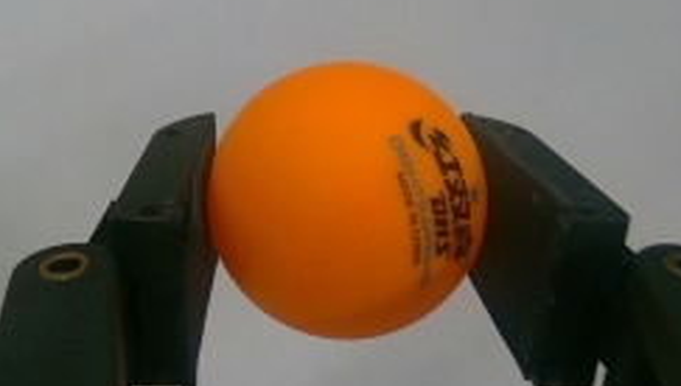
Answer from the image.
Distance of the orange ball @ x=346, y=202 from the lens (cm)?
roughly 8.1 centimeters
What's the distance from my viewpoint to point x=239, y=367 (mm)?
roughly 219 millimeters
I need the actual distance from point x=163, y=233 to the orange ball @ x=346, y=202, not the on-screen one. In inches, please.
roughly 0.9 inches
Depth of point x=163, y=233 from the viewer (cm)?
roughly 7.3 centimeters
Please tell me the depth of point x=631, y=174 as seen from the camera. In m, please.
roughly 0.288 meters
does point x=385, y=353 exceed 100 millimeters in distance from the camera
yes
